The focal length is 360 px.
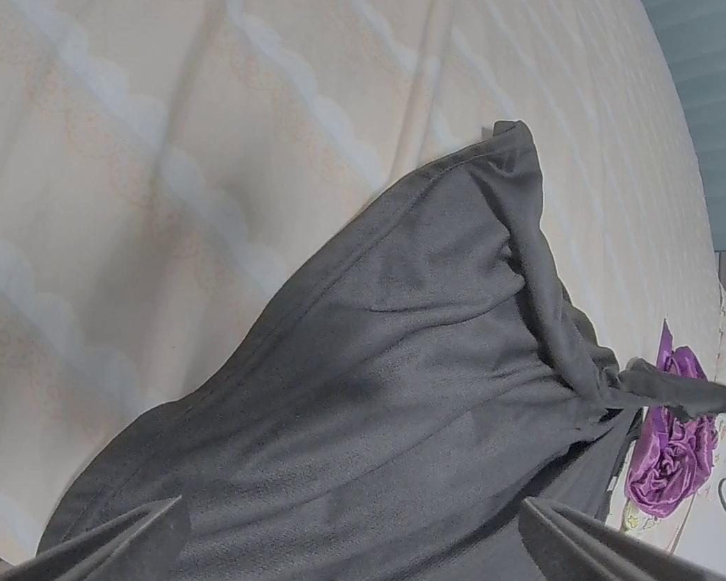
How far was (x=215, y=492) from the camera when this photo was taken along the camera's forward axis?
125 millimetres

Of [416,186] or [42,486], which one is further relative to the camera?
[416,186]

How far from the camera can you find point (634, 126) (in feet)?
1.468

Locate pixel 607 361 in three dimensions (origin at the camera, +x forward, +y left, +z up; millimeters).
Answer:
(330, -256, -68)

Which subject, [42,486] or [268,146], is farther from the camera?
[268,146]

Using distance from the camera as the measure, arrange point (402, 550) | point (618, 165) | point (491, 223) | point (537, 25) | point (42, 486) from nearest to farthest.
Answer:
point (42, 486), point (402, 550), point (491, 223), point (537, 25), point (618, 165)

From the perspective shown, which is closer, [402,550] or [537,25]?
[402,550]

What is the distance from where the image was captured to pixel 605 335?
13.80 inches

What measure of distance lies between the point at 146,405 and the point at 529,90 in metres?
0.344

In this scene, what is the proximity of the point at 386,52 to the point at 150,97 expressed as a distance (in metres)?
0.134

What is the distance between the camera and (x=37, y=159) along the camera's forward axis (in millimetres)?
99

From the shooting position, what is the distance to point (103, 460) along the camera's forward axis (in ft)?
0.350

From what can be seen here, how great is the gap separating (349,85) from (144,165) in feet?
0.363

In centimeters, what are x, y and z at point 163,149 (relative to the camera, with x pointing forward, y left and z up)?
(12.7, 7.7, 5.7)

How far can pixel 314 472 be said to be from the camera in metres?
0.149

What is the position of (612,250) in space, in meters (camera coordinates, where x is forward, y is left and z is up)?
(0.361, -0.279, 0.050)

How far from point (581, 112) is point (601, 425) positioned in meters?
0.330

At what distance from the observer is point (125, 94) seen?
11.7cm

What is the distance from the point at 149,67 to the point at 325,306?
12.6 cm

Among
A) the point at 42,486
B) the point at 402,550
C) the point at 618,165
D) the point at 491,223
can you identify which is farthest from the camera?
the point at 618,165

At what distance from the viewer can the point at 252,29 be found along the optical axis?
0.148m

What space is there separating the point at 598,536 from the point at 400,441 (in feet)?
0.421

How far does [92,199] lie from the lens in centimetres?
11.1
